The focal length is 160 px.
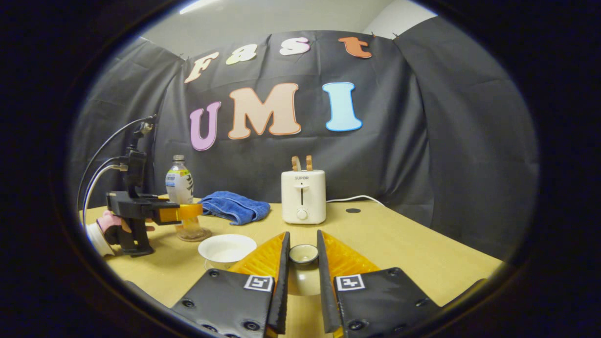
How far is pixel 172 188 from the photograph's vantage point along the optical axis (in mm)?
259

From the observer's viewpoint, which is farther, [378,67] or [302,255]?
[378,67]

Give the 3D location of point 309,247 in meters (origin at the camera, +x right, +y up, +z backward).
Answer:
(0.008, -0.079, -0.123)

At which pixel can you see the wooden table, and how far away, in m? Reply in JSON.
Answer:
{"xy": [408, 244], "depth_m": 0.240}

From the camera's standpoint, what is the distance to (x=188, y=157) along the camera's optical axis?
844 mm

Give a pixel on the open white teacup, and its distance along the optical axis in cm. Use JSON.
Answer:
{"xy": [227, 248], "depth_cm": 19.0}

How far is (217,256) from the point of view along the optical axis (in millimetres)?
163

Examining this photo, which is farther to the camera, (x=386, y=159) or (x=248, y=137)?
(x=248, y=137)

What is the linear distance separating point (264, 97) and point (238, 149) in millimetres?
353

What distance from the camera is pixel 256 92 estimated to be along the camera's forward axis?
75.3cm

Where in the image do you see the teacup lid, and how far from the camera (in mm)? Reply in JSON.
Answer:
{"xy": [303, 254], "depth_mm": 115}

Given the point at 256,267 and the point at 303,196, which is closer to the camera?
the point at 256,267

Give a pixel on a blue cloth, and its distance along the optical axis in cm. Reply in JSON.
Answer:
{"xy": [234, 205], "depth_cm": 47.5}

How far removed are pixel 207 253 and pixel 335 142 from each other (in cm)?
71.1

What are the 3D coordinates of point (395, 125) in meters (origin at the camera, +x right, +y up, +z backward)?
(0.488, 0.257, -0.671)

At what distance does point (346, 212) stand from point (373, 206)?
0.147 metres

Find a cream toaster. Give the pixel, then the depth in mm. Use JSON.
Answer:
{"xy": [303, 195], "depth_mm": 436}

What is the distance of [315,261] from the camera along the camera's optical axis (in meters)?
0.106

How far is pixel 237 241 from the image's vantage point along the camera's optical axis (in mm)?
215

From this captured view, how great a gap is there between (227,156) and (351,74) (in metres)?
0.878

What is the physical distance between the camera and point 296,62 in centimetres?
72.9

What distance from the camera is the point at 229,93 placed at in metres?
0.772
